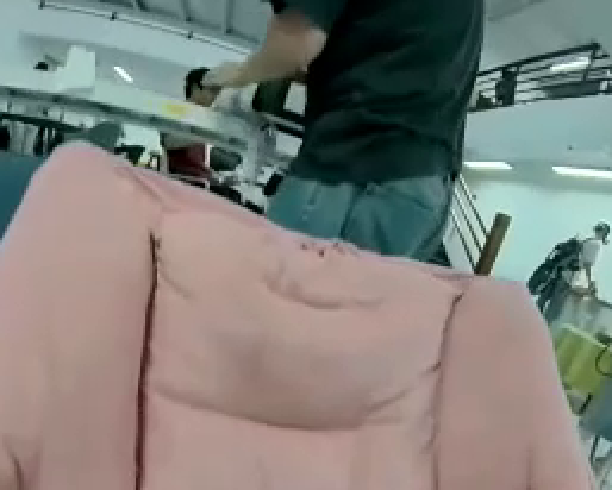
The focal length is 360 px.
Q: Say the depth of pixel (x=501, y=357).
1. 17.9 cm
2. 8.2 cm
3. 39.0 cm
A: 3. 39.0 cm
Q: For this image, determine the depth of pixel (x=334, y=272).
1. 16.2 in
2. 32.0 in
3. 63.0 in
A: 1. 16.2 in
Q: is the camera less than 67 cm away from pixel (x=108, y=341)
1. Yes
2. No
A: 1. Yes
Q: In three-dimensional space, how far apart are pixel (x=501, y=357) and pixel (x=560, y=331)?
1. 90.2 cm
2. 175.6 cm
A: 2. 175.6 cm
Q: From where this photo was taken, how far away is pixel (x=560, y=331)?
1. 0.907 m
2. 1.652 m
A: 2. 1.652 m
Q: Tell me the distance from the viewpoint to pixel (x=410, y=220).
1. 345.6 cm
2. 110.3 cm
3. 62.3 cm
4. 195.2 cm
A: 3. 62.3 cm
